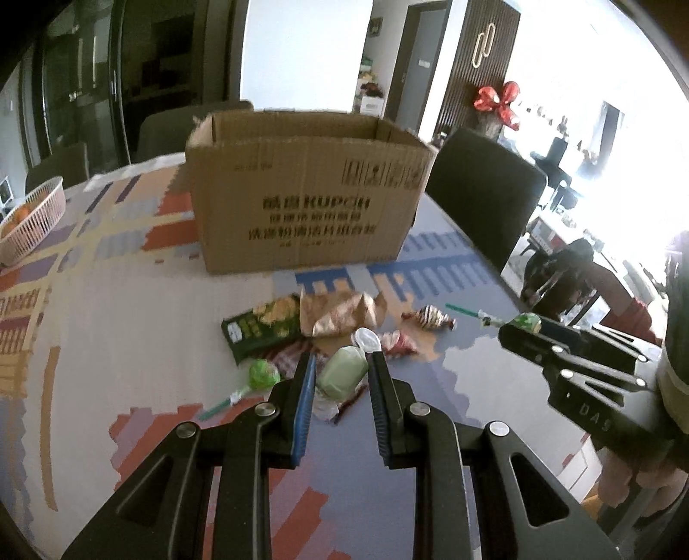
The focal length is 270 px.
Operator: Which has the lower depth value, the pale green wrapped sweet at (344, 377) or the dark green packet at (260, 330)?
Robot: It's the pale green wrapped sweet.
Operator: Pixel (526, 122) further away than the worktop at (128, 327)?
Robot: yes
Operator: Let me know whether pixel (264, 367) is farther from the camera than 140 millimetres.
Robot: yes
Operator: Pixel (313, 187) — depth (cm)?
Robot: Estimated at 22.4 centimetres.
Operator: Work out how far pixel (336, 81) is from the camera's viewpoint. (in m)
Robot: 1.058 metres.
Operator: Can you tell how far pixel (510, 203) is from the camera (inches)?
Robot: I'd estimate 23.6 inches.
